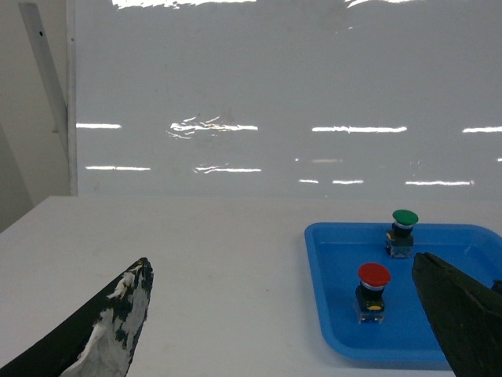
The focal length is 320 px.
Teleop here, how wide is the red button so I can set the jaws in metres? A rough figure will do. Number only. 0.04
